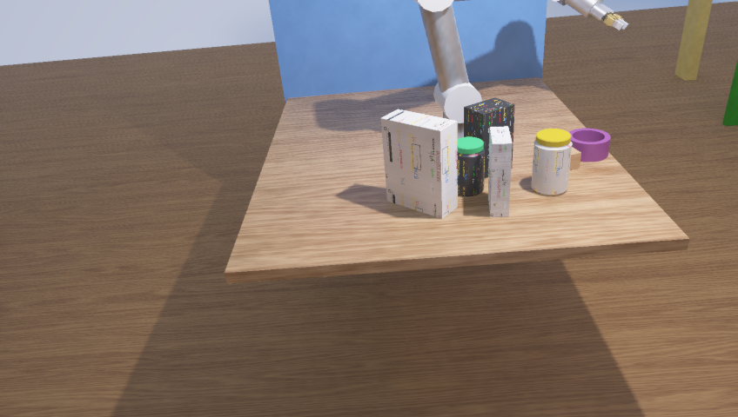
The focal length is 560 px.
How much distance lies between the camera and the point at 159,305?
6.634 ft

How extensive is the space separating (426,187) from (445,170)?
0.192ft

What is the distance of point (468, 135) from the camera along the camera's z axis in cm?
134.2

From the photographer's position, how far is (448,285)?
198.3cm

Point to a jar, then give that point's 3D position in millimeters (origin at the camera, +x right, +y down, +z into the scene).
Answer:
(551, 162), at (393, -100, 1213)

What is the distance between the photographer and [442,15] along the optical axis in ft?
4.34

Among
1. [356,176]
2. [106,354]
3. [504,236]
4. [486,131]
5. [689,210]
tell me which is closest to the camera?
[504,236]

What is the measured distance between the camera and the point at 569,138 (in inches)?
47.29

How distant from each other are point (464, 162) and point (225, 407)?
967 millimetres

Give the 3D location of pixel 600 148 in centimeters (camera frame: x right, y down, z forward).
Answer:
(56.4, -14.5, 137.1)

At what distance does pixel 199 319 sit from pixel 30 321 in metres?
0.63

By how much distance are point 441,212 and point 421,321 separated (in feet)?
2.37

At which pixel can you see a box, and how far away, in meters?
[499,171], 1.145 meters

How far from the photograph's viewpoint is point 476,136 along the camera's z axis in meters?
1.32

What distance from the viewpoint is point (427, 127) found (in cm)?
113.1

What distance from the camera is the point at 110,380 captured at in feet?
5.64

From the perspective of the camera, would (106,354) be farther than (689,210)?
No

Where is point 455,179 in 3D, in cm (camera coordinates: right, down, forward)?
(18.6, -6.3, 120.9)

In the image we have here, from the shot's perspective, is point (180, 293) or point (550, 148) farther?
point (180, 293)
